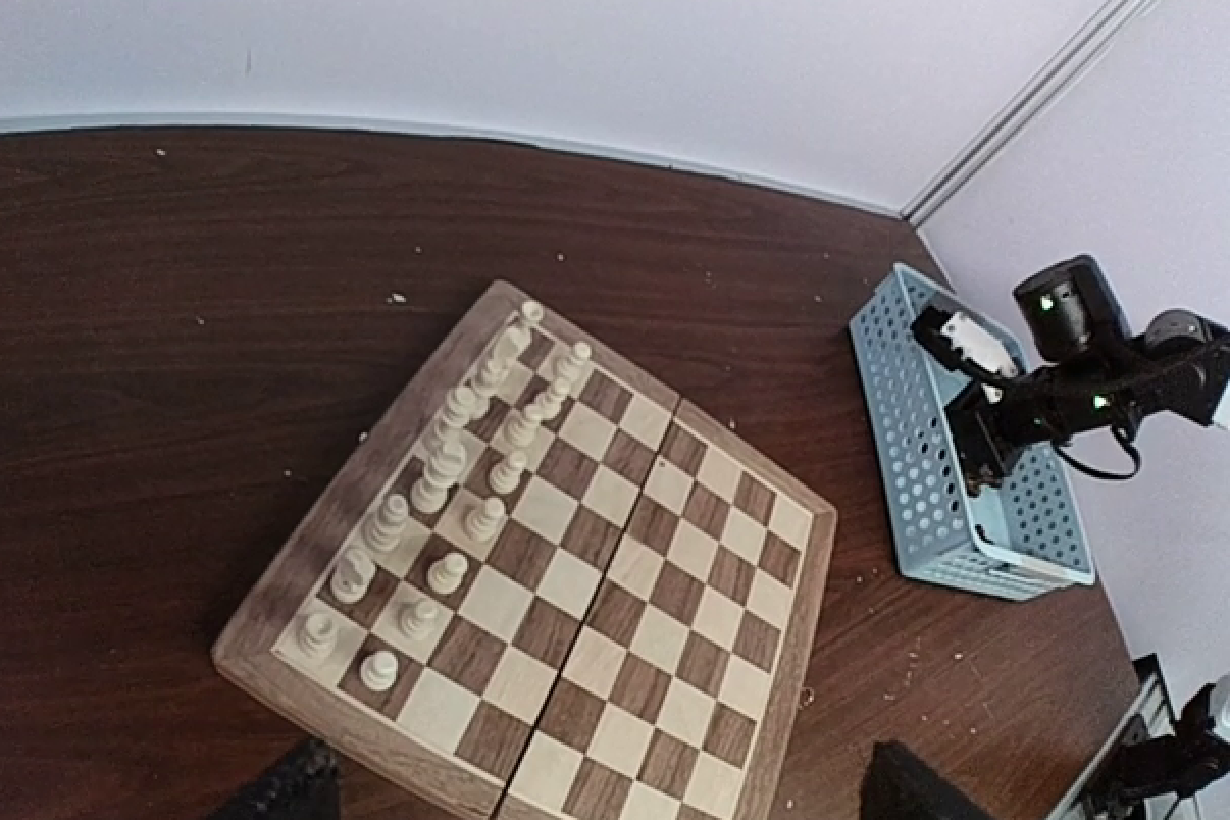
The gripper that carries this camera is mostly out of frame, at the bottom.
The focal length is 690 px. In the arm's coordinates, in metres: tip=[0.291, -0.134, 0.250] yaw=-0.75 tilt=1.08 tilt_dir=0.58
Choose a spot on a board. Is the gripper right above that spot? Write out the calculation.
Board: pixel (615, 653)
Going straight down, the gripper lands at: (382, 814)
Gap right in the picture ≈ 0.106 m
Gap up in the picture ≈ 0.090 m
Picture right, in the arm's axes = (cos(yaw), sin(yaw)) = (cos(-0.75), sin(-0.75)) = (0.732, -0.682)
Picture up, in the arm's axes = (-sin(yaw), cos(yaw)) = (0.682, 0.732)
Move = gap right × picture right + gap up × picture up = 0.106 × (0.732, -0.682) + 0.090 × (0.682, 0.732) = (0.139, -0.006) m
Goal = tip + move = (0.291, -0.134) + (0.139, -0.006) = (0.430, -0.140) m
Length of the move = √(0.139² + (-0.006)²) = 0.139 m
Lined up (within 0.02 m)? 0.139 ≥ 0.02, so no
